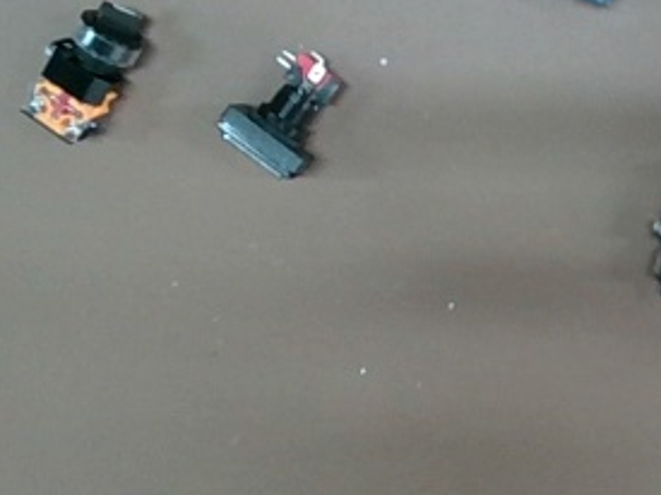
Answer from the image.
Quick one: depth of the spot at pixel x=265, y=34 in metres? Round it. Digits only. 0.52
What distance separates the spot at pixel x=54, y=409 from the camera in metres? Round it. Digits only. 0.62
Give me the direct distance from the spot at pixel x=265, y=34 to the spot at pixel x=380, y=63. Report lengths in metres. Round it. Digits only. 0.07
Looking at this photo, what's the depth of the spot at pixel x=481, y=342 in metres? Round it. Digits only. 0.54
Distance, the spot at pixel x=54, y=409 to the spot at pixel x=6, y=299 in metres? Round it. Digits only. 0.07
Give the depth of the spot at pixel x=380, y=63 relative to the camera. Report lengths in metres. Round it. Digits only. 0.51
